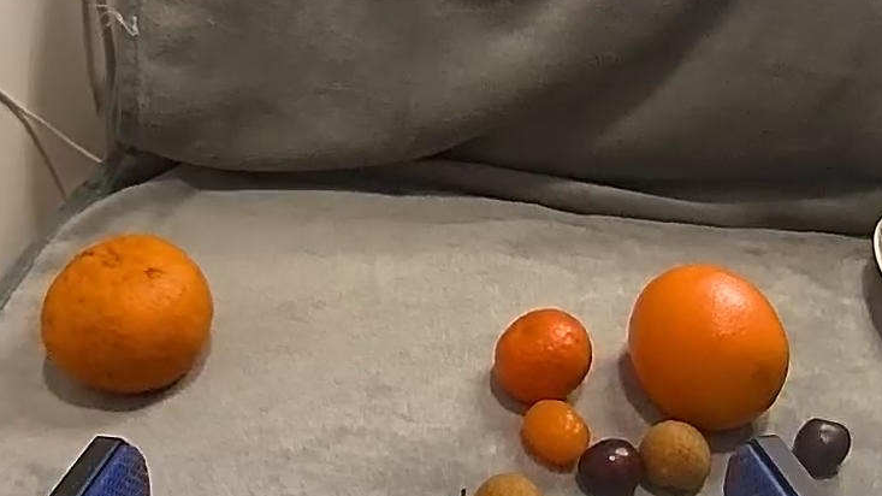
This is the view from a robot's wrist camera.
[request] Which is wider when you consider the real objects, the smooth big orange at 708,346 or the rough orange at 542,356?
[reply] the smooth big orange
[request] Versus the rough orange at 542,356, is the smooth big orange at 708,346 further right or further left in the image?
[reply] right
